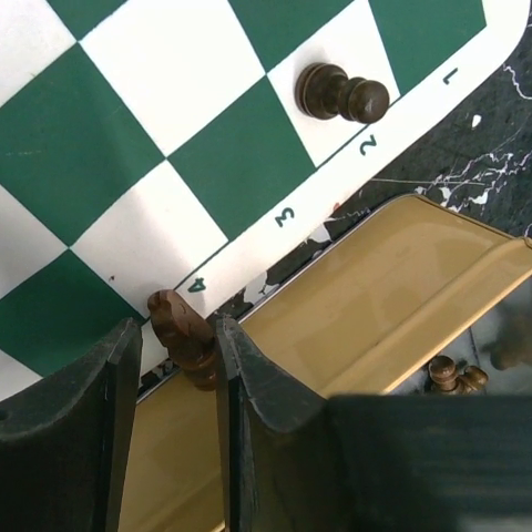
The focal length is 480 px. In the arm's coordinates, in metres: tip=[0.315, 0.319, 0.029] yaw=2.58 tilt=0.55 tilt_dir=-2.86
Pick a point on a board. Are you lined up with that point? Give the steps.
Board: at (18, 161)
Going straight down, the gripper lands at: (175, 327)
Offset right in the image ≈ -0.037 m
Offset up in the image ≈ 0.053 m
Image right, in the arm's axes = (cos(yaw), sin(yaw)) = (cos(2.58), sin(2.58)) = (-0.846, 0.533)
Image up, in the arm's axes = (-sin(yaw), cos(yaw)) = (-0.533, -0.846)
Move = offset right × image right + offset up × image up = -0.037 × (-0.846, 0.533) + 0.053 × (-0.533, -0.846) = (0.003, -0.065) m
Target = tip + move = (0.315, 0.319) + (0.003, -0.065) = (0.318, 0.254) m
Distance to move = √(0.003² + (-0.065)²) = 0.065 m
Lined up (within 0.02 m)? 0.065 ≥ 0.02, so no
